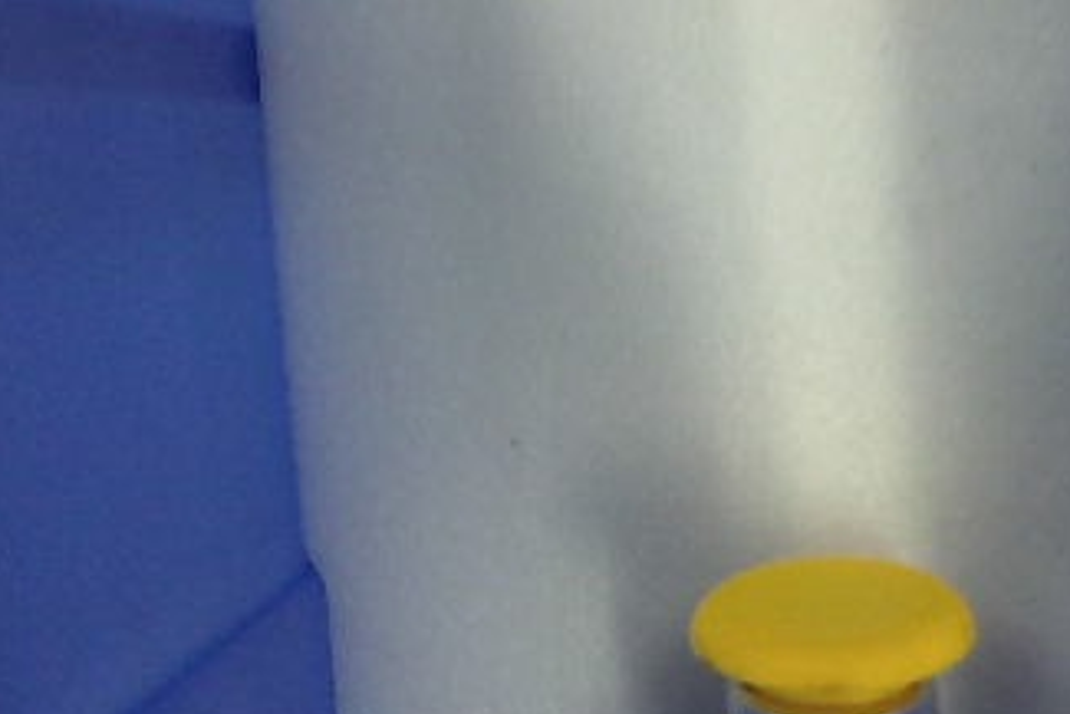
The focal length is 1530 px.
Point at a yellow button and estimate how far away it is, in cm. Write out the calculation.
Pixel: (834, 636)
Opposite edges: (693, 636), (972, 636)
Size in the image = 972 − 693 = 279 px
Actual size ≈ 4.3 cm
Depth = focal length × actual size ÷ size in the image = 1530 × 4.3 ÷ 279 = 23.6 cm
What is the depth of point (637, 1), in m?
0.262
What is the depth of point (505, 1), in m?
0.262
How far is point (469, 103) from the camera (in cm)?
26.3
